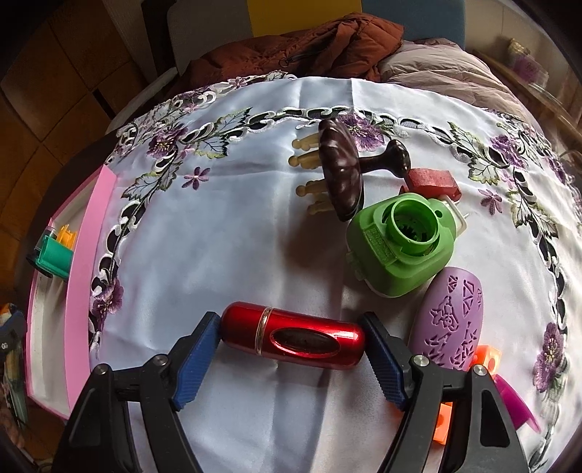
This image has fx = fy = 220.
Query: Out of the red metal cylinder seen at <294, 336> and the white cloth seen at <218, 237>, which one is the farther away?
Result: The white cloth
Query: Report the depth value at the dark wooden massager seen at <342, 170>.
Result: 10.1 cm
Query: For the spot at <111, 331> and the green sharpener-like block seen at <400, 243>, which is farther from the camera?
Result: The spot at <111, 331>
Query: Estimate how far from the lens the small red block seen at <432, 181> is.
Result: 11.4 cm
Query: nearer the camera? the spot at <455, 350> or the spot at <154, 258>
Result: The spot at <455, 350>
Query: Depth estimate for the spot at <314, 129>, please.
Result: 18.4 cm
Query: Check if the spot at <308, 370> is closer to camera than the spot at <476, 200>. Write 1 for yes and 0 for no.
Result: 1
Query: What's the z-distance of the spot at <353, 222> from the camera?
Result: 11.3 cm
